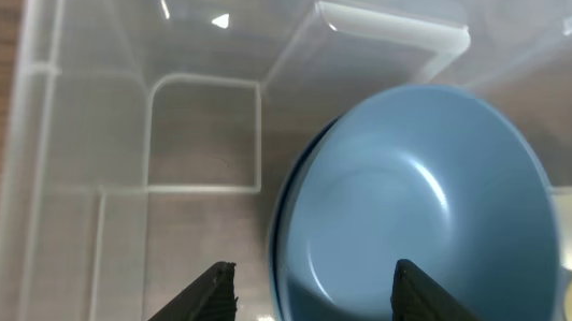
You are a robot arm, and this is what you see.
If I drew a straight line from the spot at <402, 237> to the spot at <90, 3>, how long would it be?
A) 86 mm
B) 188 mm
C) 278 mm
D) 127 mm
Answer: B) 188 mm
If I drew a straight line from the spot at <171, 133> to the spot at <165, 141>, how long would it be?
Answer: 6 mm.
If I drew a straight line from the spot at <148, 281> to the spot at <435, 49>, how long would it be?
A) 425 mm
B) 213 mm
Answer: B) 213 mm
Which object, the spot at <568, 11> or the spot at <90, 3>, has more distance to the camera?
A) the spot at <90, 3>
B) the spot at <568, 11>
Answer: B) the spot at <568, 11>
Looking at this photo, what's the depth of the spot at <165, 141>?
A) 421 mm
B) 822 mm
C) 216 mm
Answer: C) 216 mm
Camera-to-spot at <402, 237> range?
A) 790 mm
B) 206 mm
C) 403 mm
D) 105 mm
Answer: B) 206 mm
